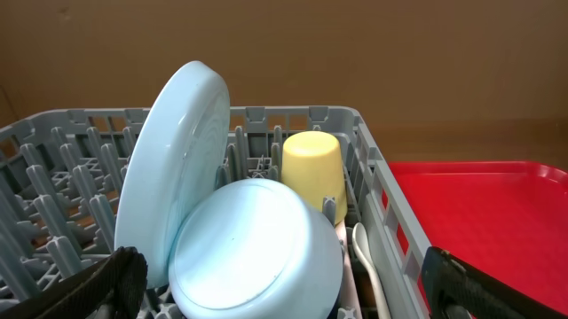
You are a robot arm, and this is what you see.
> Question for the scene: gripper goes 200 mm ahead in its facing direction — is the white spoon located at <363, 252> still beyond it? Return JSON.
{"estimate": false}
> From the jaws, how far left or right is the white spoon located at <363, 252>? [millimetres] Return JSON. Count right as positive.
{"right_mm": 76}
